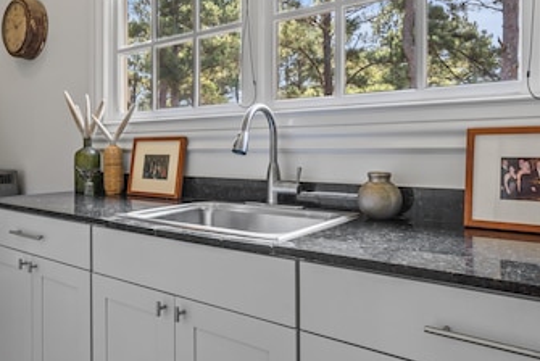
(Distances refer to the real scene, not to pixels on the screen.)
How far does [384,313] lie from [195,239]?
1.58ft

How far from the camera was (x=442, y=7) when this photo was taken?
64.0 inches

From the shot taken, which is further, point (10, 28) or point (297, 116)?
point (10, 28)

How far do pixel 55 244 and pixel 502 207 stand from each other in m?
1.38

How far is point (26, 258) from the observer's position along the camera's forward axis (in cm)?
172

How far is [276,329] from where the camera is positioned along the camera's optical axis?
114 centimetres

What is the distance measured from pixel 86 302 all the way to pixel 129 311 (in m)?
0.22

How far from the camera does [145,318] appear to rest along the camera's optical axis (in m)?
1.38

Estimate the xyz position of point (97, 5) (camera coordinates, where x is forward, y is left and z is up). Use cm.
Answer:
(234, 90, 91)

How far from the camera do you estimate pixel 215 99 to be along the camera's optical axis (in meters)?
2.13

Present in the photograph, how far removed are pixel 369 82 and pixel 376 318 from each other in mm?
985

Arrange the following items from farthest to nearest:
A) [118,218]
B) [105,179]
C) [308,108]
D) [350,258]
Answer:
[105,179], [308,108], [118,218], [350,258]

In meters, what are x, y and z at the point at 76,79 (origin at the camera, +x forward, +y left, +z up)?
(2.48, 1.06, 0.55)

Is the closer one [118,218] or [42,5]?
[118,218]

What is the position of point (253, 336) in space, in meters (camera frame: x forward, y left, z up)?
(1.17, 0.05, -0.37)

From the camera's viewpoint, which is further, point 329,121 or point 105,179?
point 105,179

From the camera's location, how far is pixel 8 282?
1800 mm

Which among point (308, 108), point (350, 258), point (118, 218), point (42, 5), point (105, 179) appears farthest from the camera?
point (42, 5)

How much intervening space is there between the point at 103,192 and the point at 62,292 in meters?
0.69

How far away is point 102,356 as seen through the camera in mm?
1492

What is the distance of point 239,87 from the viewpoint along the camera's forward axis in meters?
2.03

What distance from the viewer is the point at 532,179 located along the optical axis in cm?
136

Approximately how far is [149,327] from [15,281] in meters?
0.76
